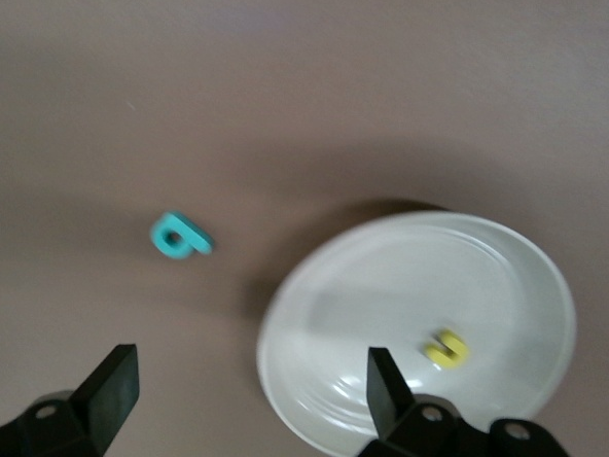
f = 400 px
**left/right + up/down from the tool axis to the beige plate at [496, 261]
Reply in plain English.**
Adjust 0.146 m to the right and 0.018 m up.

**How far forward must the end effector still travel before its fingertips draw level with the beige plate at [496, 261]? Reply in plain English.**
Roughly 0.085 m ahead of the tips.

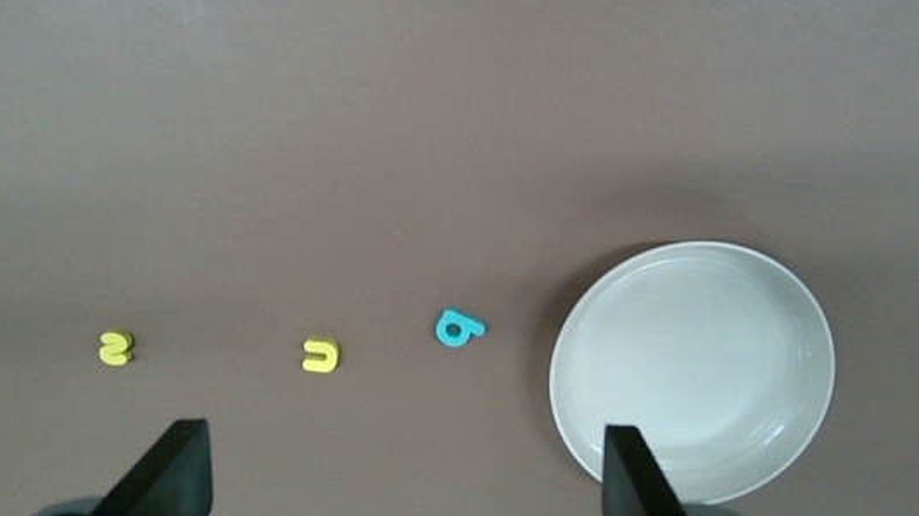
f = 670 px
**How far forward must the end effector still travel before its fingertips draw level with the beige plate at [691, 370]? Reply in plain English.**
Roughly 0.305 m ahead of the tips.

